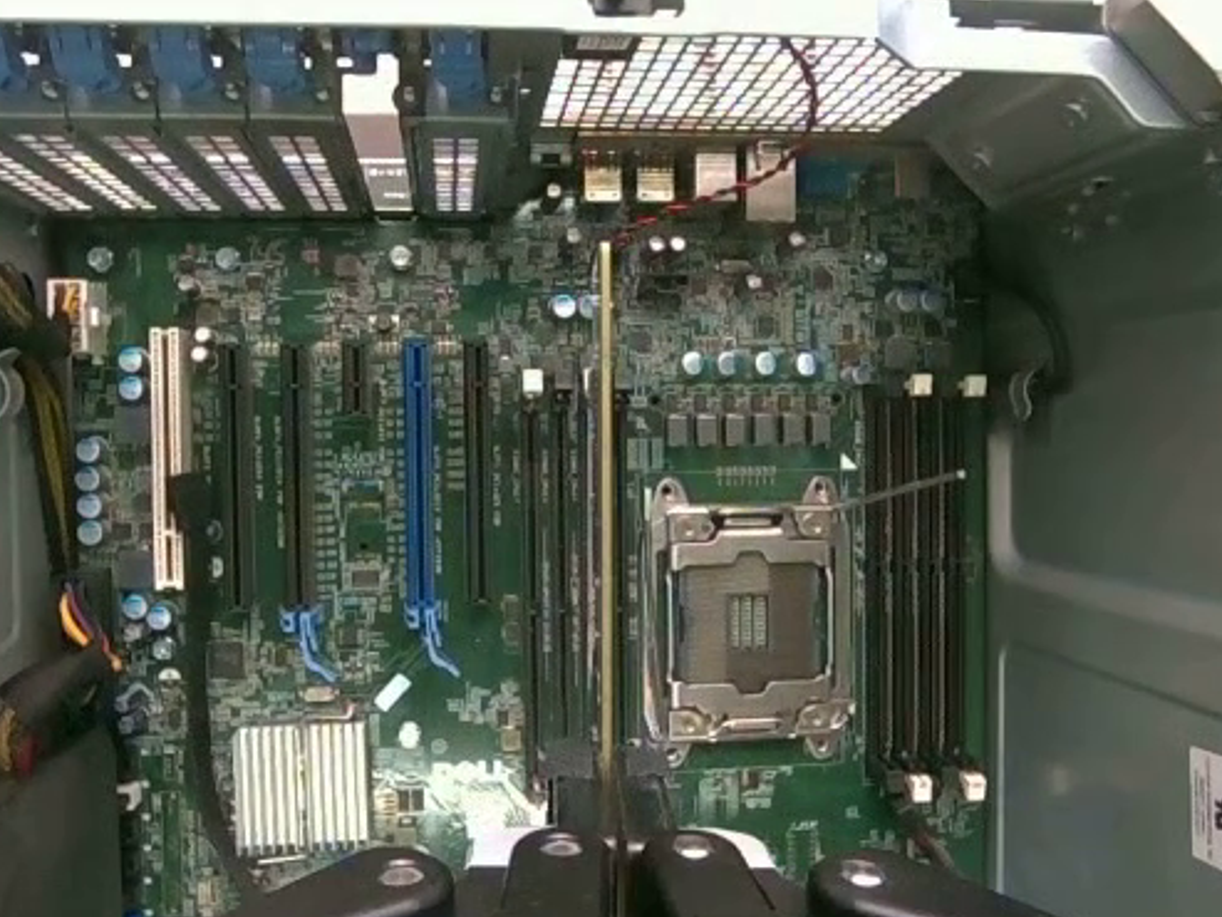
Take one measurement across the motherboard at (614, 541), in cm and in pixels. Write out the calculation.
Physical size ≈ 31.0 cm
Edge pixels: (109, 582), (983, 512)
Size in pixels = sqrt((983 - 109)^2 + (582 - 512)^2) = 877 px
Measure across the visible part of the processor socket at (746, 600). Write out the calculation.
Physical size ≈ 8.3 cm
Edge pixels: (745, 508), (749, 740)
Size in pixels = sqrt((749 - 745)^2 + (740 - 508)^2) = 232 px
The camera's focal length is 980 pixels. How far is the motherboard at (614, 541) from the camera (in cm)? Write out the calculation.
Depth = focal length * physical size / size in pixels = 980 * 31.0 / 877 = 34.6 cm
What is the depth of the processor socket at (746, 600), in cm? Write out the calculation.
Depth = focal length * physical size / size in pixels = 980 * 8.3 / 232 = 35.1 cm
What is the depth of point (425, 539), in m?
0.33
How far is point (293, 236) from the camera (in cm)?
33.3
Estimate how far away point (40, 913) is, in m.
0.25
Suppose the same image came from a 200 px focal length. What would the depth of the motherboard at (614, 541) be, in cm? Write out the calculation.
Depth = focal length * physical size / size in pixels = 200 * 31.0 / 877 = 7.1 cm
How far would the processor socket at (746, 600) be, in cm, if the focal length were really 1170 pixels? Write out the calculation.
Depth = focal length * physical size / size in pixels = 1170 * 8.3 / 232 = 41.9 cm
